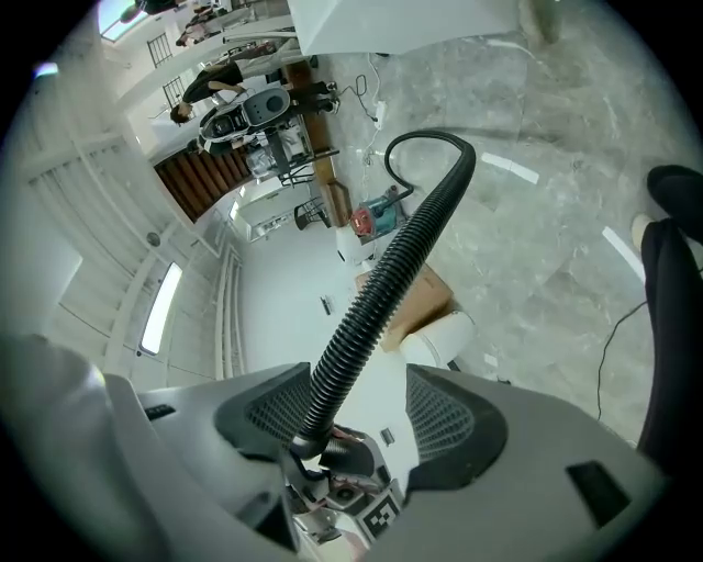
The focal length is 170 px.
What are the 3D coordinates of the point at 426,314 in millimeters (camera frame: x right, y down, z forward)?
(568, 244, 1233)

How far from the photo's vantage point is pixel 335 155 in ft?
6.94

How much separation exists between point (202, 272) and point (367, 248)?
9.601 ft

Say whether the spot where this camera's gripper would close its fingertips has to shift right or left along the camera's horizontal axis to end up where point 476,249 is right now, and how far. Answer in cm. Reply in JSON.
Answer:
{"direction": "right", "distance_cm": 74.7}

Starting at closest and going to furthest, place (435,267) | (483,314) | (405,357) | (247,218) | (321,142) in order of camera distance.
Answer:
(483,314)
(435,267)
(405,357)
(321,142)
(247,218)

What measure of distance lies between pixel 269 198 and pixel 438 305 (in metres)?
4.52

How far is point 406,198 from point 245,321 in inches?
112.94

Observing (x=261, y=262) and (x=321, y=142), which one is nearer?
(x=321, y=142)

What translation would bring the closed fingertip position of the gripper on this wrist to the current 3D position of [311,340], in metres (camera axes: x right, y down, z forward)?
(-0.557, 0.704, 1.984)

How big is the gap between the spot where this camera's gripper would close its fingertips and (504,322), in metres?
1.23

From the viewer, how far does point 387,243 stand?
80.74 inches

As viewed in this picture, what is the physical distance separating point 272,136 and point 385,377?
121.28 inches

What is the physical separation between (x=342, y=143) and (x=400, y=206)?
128.1 cm

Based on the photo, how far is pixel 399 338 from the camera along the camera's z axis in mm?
1427

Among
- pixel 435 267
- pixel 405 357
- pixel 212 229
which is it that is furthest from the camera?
pixel 212 229

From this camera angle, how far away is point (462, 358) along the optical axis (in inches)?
56.86

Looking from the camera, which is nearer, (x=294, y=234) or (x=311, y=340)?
(x=311, y=340)

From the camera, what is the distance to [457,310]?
128.6 cm

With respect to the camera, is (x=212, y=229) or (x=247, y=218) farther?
(x=247, y=218)

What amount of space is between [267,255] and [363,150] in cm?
284.3

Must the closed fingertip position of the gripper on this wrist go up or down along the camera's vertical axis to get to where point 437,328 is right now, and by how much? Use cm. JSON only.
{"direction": "down", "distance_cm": 29.5}

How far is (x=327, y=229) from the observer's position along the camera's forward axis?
11.322 feet

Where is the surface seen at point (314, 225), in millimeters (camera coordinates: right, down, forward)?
(-909, -1333, 3656)

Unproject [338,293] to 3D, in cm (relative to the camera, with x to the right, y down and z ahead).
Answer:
(-22.8, 15.2, 244.9)

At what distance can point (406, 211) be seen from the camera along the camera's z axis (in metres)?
1.35

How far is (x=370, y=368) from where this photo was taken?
1.78 metres

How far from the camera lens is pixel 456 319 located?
119.0 centimetres
